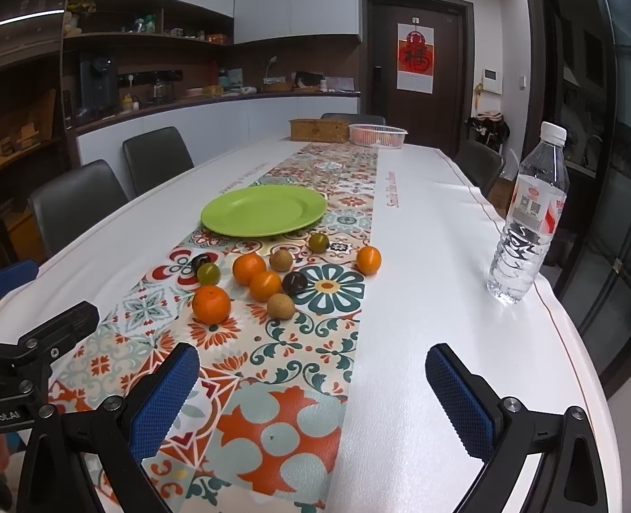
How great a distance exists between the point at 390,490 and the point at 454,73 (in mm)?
2789

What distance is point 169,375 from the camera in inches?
3.22

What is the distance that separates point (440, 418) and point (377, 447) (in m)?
0.06

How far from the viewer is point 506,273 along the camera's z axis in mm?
274

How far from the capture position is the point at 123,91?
3.843 ft

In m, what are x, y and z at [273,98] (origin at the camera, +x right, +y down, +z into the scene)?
(-0.336, -1.273, 1.957)

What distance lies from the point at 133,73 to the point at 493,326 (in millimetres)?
2069

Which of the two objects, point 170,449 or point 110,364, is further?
point 110,364

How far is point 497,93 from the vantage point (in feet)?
5.53

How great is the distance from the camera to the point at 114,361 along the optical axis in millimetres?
212

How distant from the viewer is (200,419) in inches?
6.97

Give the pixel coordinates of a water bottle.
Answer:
(528, 216)

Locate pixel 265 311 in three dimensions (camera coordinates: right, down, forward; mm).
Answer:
(-53, 58, 286)

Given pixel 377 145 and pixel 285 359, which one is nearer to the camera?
pixel 285 359

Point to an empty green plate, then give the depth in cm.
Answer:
(264,210), 49.1 cm

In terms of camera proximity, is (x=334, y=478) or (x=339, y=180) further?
(x=339, y=180)

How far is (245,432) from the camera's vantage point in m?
0.17

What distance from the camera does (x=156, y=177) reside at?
3.563 feet

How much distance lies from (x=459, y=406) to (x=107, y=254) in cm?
51.9
